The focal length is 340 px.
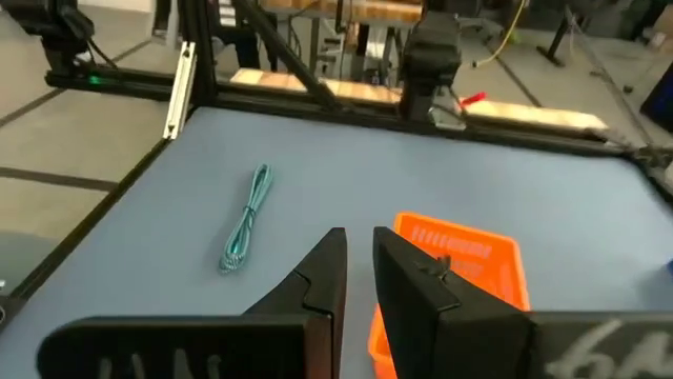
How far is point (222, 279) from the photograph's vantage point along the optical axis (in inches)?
12.47

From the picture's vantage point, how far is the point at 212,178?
42.9 centimetres

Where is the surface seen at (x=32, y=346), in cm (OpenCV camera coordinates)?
(-22.8, 12.0, 25.6)

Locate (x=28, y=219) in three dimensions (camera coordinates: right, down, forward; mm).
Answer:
(-1214, 127, 1345)

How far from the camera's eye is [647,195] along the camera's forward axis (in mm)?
482

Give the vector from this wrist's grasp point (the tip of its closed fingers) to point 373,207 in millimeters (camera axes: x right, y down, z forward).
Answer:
(37, 6, 304)

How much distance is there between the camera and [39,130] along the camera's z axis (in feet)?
5.988

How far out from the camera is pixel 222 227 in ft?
1.200

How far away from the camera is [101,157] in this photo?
1.686 metres

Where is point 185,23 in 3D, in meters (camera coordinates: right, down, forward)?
(-0.216, -0.238, 0.494)

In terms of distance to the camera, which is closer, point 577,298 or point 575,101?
point 577,298

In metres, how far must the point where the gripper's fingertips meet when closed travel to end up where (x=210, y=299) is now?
0.238

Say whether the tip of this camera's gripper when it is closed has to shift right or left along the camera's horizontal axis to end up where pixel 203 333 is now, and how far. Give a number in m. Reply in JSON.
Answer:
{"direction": "left", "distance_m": 0.024}

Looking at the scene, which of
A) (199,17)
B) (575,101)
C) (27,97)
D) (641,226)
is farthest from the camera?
(575,101)

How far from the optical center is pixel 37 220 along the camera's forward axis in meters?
1.344

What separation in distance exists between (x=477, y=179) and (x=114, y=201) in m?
0.461

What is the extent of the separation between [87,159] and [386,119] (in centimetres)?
171.1

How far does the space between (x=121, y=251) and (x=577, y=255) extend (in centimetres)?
48.5

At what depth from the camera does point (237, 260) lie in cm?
33.1

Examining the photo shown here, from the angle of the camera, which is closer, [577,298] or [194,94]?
[577,298]

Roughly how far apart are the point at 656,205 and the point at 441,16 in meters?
0.396

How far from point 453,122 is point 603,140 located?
262 mm

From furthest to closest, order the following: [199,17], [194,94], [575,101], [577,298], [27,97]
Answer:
[575,101] → [27,97] → [194,94] → [199,17] → [577,298]

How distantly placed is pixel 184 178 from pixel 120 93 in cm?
27.9

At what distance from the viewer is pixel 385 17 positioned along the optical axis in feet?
4.372

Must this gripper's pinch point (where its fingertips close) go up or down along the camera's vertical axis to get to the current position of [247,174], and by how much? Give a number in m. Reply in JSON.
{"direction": "up", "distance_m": 0.036}

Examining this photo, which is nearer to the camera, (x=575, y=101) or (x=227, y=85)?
(x=227, y=85)
